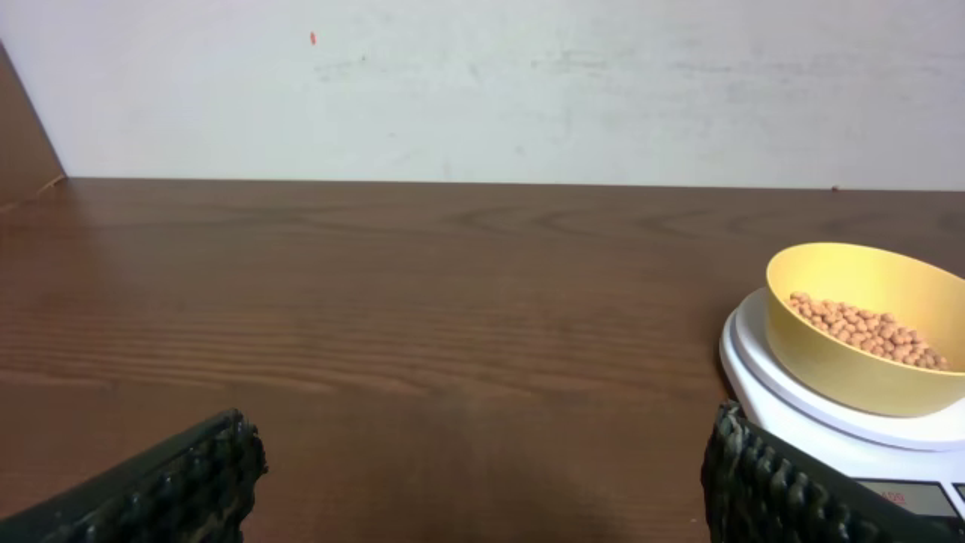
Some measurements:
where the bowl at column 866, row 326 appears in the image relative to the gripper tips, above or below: above
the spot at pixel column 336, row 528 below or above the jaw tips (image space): below
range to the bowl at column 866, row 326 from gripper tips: 319 mm
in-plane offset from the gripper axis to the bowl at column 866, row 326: 239 mm to the right, then 93 mm down
